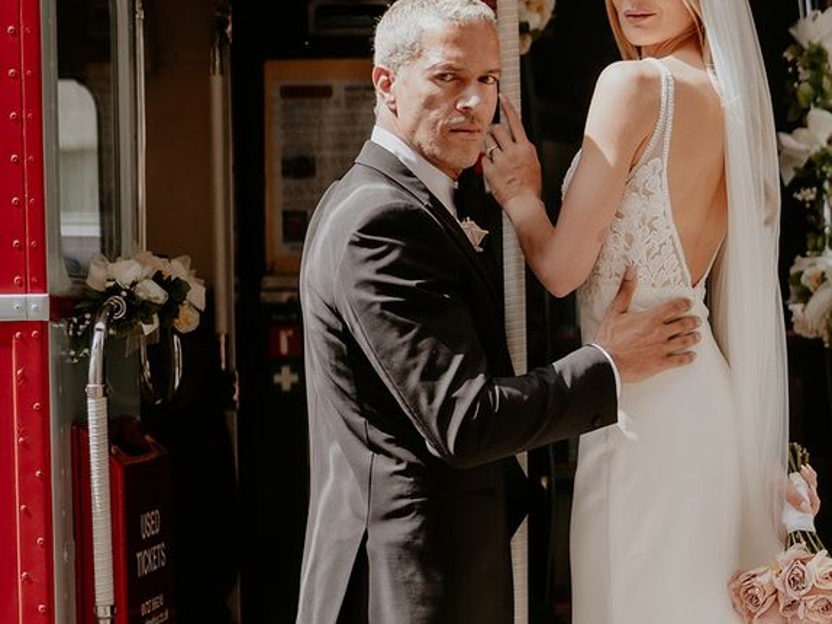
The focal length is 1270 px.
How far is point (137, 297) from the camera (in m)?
2.760
